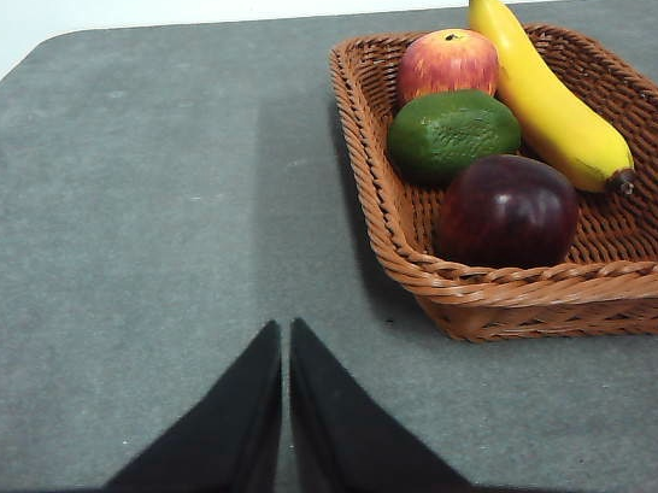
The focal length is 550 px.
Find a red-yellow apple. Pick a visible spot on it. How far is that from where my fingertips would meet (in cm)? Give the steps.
Where the fingertips would meet: at (290, 335), depth ≈ 12.3 cm
Red-yellow apple: at (450, 59), depth ≈ 36.3 cm
Forward = object depth - fingertip depth = 36.3 - 12.3 = 24.0 cm
Right of the fingertips ≈ 10.7 cm
Down from the fingertips ≈ -12.5 cm
Total distance = √(forward² + right² + down²) = √(24.0² + 10.7² + (-12.5)²) = 29.1 cm
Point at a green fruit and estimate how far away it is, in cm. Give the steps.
Position in the image: (441, 131)
Edges: (392, 159), (505, 106)
Size in the image = √((505 - 392)² + (159 - 106)²) = 125 px
Physical size ≈ 7.3 cm
Depth = focal length · physical size / size in the image = 550 · 7.3 / 125 = 32.1 cm
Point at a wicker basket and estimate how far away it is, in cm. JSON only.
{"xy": [605, 291], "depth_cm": 20.4}
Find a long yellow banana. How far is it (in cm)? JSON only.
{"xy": [568, 134], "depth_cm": 32.6}
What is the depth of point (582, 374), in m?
0.243
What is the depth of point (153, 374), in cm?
25.4
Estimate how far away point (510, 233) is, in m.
0.248
